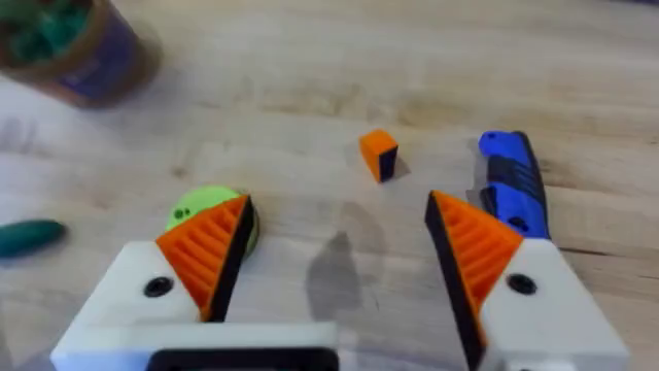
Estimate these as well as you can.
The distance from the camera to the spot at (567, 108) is 38.3 centimeters.
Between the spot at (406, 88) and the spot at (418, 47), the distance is 5.3 centimeters.
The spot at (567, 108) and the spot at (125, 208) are 47.7 centimeters apart.
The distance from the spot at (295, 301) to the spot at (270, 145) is 16.5 centimeters.
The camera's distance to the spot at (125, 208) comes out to 40.8 centimeters.
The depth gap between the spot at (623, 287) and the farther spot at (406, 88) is 7.9 centimeters.
